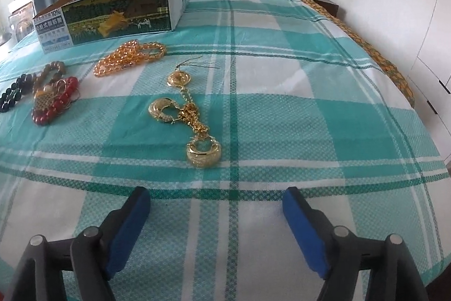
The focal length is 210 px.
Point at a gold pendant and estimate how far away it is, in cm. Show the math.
Location: (180, 78)
Endpoints: (167, 77), (190, 80)
Apparent span = √((190 − 167)² + (80 − 77)²) = 23 px
True span ≈ 2.3 cm
Distance from the camera = focal length × true span / apparent span = 210 × 2.3 / 23 = 21.0 cm
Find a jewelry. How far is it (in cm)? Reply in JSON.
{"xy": [131, 53], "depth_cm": 21.9}
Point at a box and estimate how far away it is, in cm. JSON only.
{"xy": [138, 1], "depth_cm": 24.3}
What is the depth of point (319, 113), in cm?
16.7
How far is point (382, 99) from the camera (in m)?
0.184
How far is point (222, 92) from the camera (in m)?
0.185
